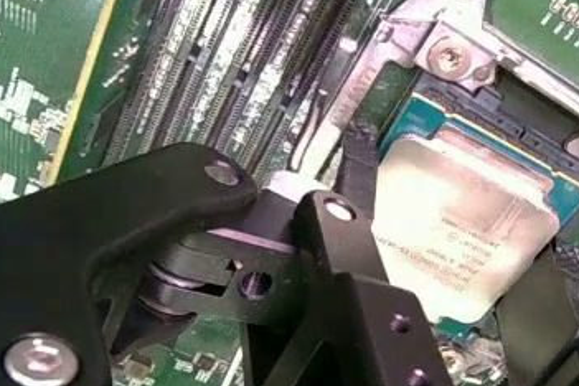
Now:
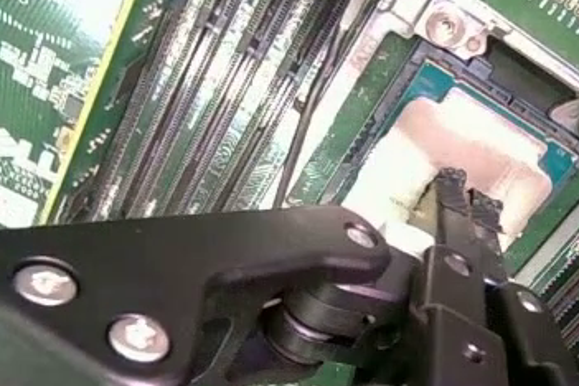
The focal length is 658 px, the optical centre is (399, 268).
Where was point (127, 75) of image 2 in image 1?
[103, 119]
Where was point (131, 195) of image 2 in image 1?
hidden
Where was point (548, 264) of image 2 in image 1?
hidden
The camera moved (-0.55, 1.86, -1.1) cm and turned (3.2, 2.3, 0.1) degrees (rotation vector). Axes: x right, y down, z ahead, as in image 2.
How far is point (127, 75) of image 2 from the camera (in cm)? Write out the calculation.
In image 1: (103, 119)
Lens distortion: small
Without the rotation = (103, 119) rotated by (-3.2, -2.3, -0.1) degrees = (74, 155)
Parallax in y = 155 − 75 = 80 px
Pixels from centre = 155 − 268 = -113 px
Depth = (focal length × move down − pixels from centre × move ahead) / parallax = (658 × 1.86 − (-113) × (-1.1)) / 80 = (1223.88 − 124.3) / 80 = 1099.58 / 80 = 13.7 cm
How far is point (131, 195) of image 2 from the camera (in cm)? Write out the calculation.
In image 1: hidden, so can't triangulate
Depth ≈ 16.8 cm
